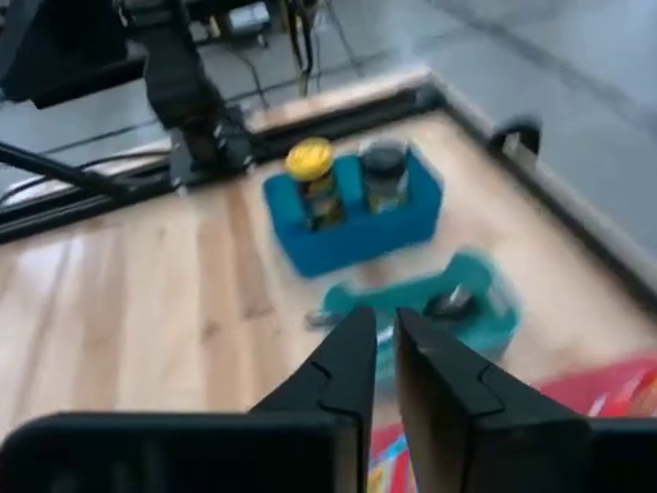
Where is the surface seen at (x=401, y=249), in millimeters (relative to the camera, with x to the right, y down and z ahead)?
(83, 4, 501)

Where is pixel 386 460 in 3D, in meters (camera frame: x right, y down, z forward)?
(0.041, 0.150, 0.309)

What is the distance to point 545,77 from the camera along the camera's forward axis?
241.4 centimetres

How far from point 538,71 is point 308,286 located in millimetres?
2550

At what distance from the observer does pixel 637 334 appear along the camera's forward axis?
37.2 cm

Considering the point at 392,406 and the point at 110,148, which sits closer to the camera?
the point at 392,406

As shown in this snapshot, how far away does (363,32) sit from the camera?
10.918 ft

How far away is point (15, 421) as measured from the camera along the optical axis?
0.435 m

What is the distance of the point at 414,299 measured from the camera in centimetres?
42.1

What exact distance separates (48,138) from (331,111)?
281.8 centimetres

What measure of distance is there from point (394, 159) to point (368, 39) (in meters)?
3.104

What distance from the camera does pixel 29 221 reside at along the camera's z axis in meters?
0.659

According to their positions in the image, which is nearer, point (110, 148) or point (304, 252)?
point (304, 252)

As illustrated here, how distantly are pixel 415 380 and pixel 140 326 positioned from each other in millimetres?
470

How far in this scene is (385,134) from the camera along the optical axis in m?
0.679

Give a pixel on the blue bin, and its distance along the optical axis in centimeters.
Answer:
(352, 236), 46.8 centimeters

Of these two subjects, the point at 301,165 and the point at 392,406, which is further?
the point at 301,165

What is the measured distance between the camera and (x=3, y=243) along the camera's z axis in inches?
25.98
